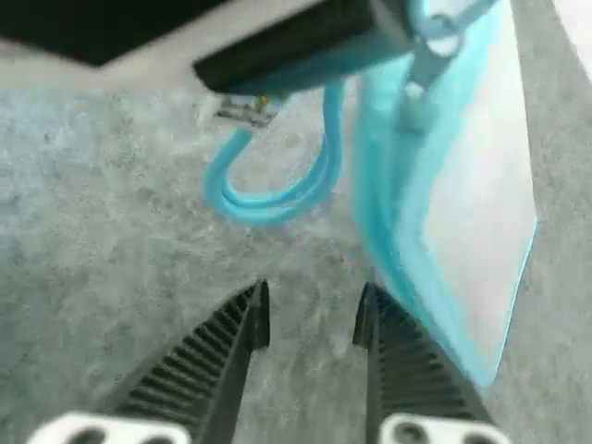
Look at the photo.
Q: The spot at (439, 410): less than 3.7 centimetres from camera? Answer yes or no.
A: No
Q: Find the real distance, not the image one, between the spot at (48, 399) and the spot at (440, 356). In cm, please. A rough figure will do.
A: 17 centimetres
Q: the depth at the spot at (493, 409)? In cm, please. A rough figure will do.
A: Somewhere near 25 centimetres.
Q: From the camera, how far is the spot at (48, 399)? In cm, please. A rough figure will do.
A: The depth is 18 centimetres.
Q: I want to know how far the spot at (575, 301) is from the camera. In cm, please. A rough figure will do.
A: That's 30 centimetres.
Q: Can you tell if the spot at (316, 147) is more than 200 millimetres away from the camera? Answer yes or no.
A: Yes
